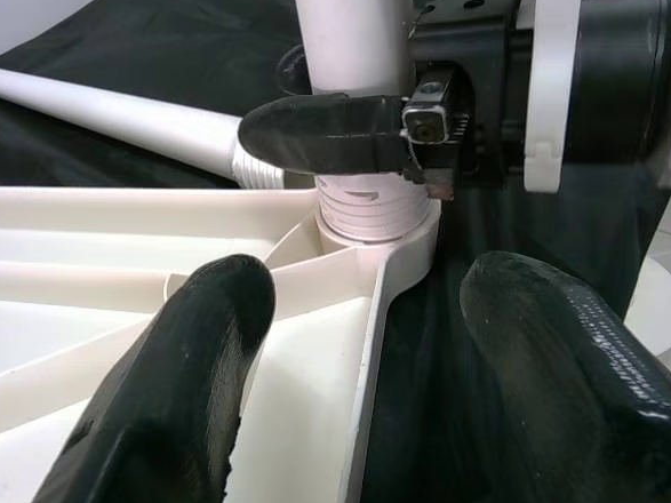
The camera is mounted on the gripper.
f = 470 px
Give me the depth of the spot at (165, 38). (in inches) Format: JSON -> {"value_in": 17.4}
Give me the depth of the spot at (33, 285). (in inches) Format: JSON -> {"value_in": 9.0}
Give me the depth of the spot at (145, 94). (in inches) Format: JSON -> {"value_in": 15.0}
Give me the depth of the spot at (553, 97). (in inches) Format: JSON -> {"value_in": 4.8}
